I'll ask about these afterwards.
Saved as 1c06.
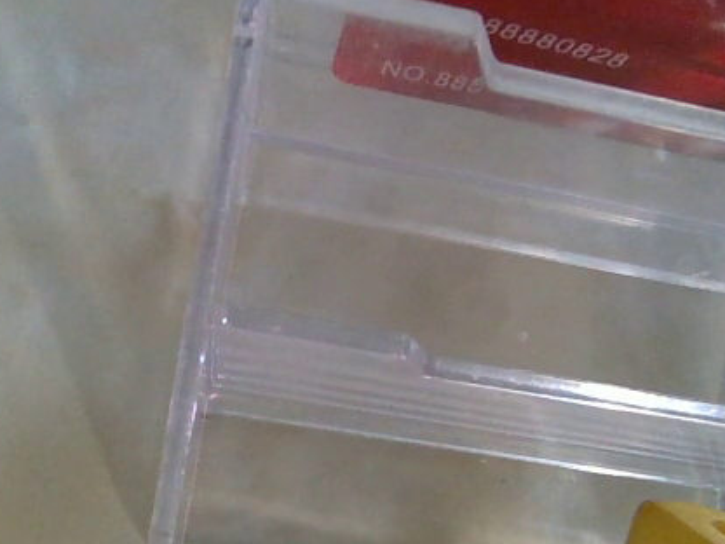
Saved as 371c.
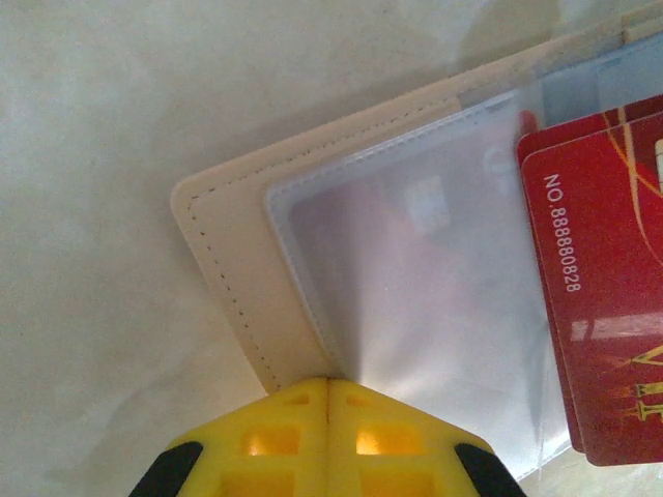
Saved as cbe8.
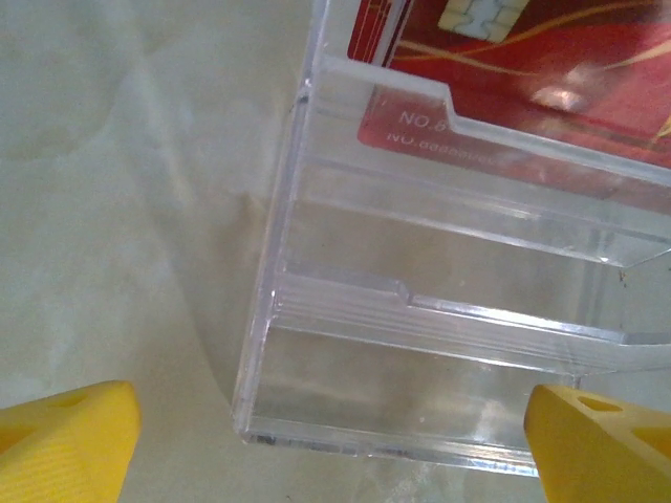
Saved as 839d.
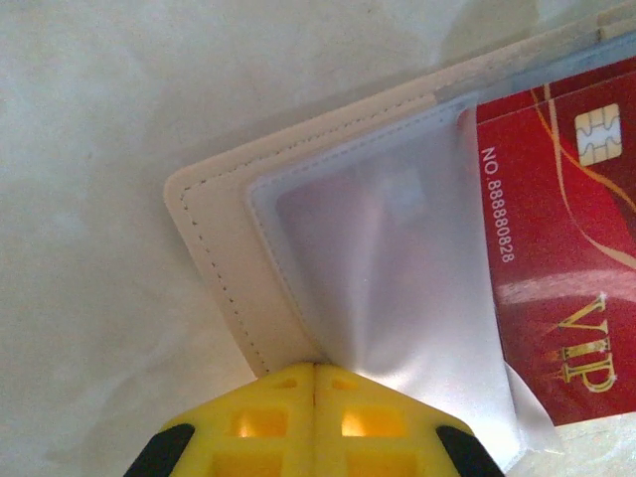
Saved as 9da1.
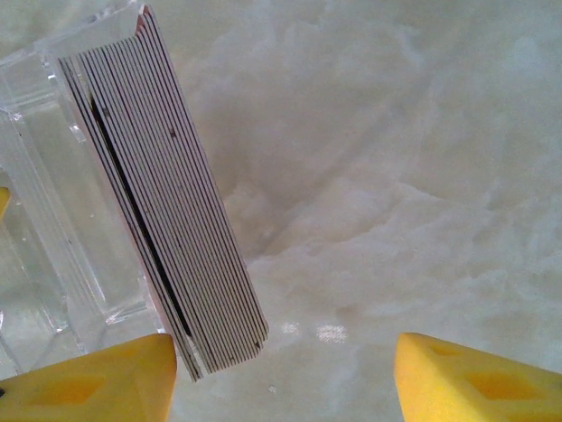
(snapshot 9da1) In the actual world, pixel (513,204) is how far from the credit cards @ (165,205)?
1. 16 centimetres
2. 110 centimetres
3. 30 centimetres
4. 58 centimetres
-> 1.
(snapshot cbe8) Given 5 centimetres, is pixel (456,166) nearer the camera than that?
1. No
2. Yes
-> 1.
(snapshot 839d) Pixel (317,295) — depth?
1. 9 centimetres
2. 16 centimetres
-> 1.
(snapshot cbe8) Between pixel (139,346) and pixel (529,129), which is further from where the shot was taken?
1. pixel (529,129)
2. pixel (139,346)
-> 2.
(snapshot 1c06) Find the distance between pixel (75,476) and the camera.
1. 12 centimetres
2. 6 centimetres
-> 1.
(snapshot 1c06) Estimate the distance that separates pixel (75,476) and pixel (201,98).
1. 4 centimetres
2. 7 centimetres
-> 2.
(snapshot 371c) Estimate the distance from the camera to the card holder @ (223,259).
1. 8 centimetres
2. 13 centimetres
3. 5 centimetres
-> 1.
